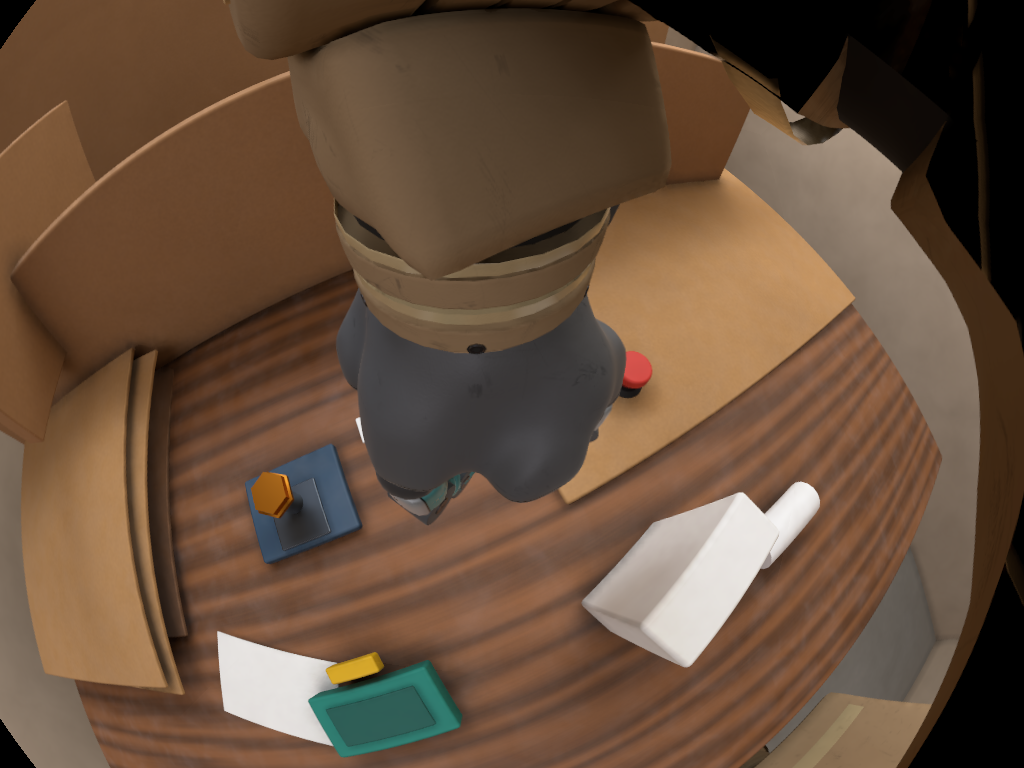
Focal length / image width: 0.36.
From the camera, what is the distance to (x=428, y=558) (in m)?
0.367

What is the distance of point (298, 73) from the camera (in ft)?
0.117

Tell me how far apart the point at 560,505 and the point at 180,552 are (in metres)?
0.530

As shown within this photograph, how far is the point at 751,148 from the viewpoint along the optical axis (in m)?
1.258

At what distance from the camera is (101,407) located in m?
0.316

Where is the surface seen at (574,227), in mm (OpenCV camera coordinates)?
(12, -29, 64)

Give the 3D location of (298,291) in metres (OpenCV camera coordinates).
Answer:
(-0.352, -0.152, 0.524)

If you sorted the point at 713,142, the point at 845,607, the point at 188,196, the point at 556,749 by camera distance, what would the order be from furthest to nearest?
the point at 713,142 > the point at 845,607 > the point at 188,196 > the point at 556,749

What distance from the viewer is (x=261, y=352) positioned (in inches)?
18.73

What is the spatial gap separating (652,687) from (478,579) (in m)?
0.247

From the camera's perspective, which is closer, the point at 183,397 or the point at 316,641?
the point at 316,641

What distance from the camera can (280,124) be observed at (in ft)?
0.980

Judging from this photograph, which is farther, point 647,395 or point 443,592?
point 647,395

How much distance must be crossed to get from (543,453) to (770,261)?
0.811 m

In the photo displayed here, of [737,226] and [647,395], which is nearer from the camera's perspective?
[647,395]

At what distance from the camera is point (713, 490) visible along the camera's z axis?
0.413 metres

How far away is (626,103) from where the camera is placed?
0.043 m

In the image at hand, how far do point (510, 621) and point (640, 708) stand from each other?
0.195 meters

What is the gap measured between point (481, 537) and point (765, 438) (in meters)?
0.421

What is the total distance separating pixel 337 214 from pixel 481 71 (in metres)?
0.046

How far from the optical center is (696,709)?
279mm

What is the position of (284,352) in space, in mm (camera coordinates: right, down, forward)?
(-340, -47, 477)

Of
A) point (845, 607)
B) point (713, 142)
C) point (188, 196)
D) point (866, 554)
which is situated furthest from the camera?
point (713, 142)
